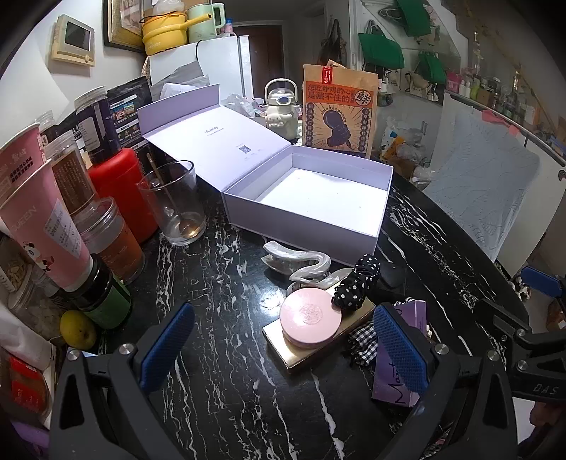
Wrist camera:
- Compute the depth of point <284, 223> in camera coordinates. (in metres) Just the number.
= 0.280
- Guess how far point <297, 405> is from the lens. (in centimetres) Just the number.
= 15.5
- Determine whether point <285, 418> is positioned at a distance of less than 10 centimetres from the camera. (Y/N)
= N
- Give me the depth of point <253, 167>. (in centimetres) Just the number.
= 35.3
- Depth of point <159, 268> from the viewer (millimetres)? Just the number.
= 280
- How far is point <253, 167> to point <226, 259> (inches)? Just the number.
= 6.5
